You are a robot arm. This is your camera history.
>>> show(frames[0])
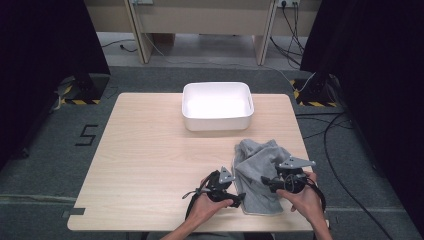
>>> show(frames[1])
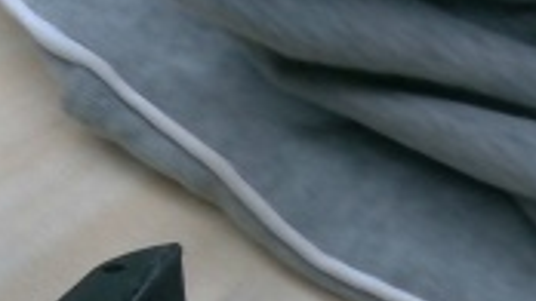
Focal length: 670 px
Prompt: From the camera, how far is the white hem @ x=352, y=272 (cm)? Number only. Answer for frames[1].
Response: 9.8

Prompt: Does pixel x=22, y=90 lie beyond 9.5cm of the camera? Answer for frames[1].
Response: Yes

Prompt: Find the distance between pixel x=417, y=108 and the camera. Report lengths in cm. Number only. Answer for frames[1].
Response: 9.6

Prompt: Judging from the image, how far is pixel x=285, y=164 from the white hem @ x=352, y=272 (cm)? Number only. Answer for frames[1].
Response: 2.0

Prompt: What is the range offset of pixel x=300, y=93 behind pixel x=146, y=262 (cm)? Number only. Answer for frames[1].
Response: 2.0

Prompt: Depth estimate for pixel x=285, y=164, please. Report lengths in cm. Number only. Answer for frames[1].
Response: 10.6

